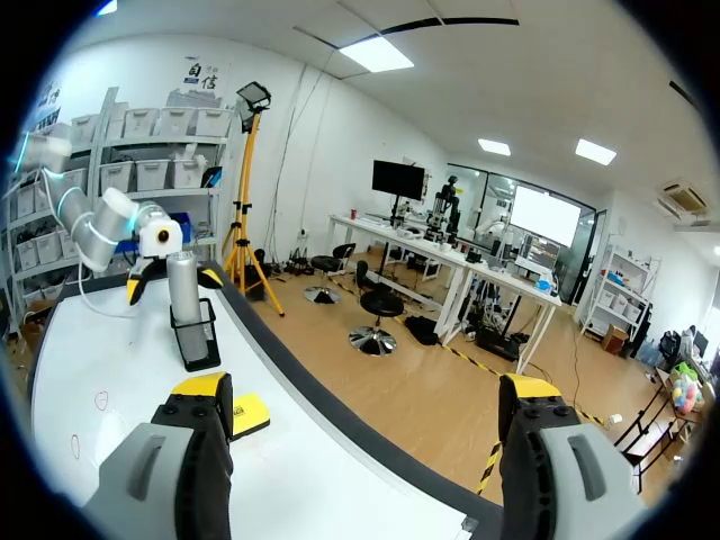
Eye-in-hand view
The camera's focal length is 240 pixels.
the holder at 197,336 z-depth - 1.0 ft.
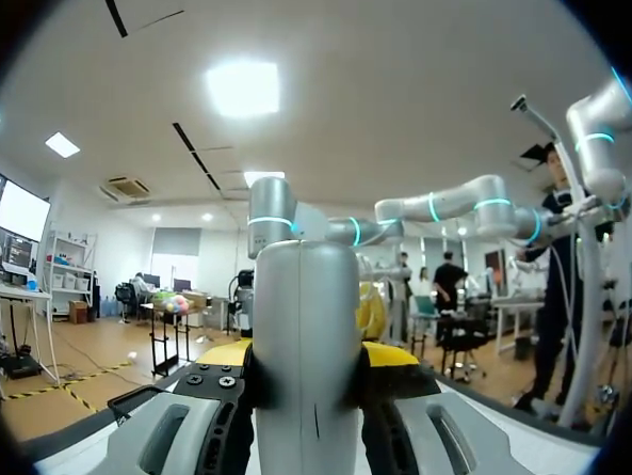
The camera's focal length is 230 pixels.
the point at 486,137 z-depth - 6.4 ft.
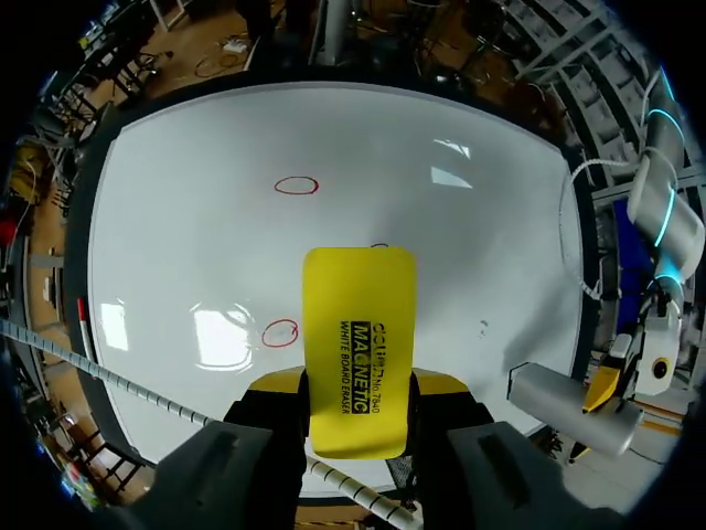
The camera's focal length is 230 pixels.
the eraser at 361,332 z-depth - 0.3 ft.
